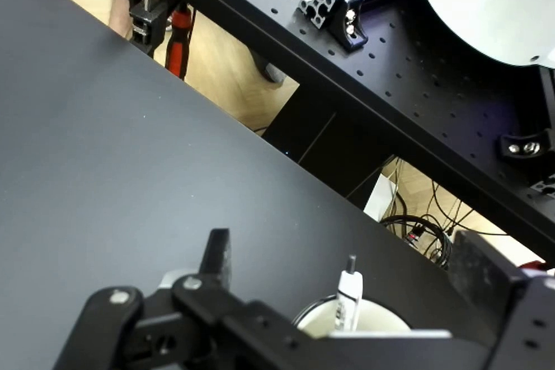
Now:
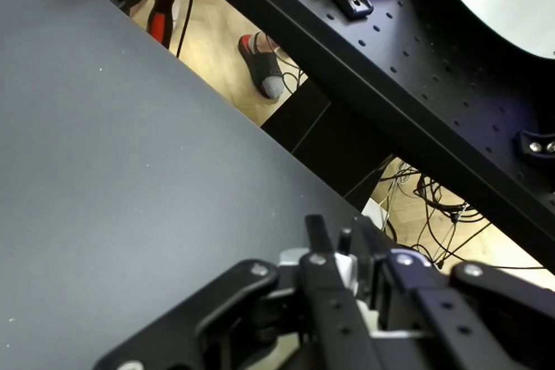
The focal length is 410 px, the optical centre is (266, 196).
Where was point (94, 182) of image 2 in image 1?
[154, 215]
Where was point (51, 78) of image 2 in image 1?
[108, 130]
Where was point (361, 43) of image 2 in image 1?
[359, 73]
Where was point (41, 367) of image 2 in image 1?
hidden
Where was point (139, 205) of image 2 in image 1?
[190, 229]
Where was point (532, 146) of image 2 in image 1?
[511, 148]
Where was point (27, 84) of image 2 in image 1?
[90, 138]
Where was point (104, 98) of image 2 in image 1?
[150, 142]
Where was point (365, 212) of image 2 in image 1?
[374, 187]
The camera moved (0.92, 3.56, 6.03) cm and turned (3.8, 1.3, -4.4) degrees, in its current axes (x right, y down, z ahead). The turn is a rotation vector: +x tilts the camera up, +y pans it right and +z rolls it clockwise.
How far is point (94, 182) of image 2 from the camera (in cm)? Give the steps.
Same point in image 1: (154, 215)
Lens distortion: small
Corrected for the turn = (154, 215) rotated by (-3.8, -1.3, 4.4) degrees = (141, 233)
Disparity in y = 233 - 182 = 51 px
Pixels from centre = 233 - 196 = 37 px
Depth = (focal length * move down - pixels from centre * move ahead) / disparity = (410 * 3.56 - 37 * 6.03) / 51 = (1459.6 - 223.11) / 51 = 1236.49 / 51 = 24.2 cm
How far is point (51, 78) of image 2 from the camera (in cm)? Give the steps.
Same point in image 1: (108, 130)
Lens distortion: small
Corrected for the turn = (108, 130) rotated by (-3.8, -1.3, 4.4) degrees = (103, 145)
Disparity in y = 145 - 78 = 67 px
Pixels from centre = 145 - 196 = -51 px
Depth = (focal length * move down - pixels from centre * move ahead) / disparity = (410 * 3.56 - (-51) * 6.03) / 67 = (1459.6 - (-307.53)) / 67 = 1767.13 / 67 = 26.4 cm
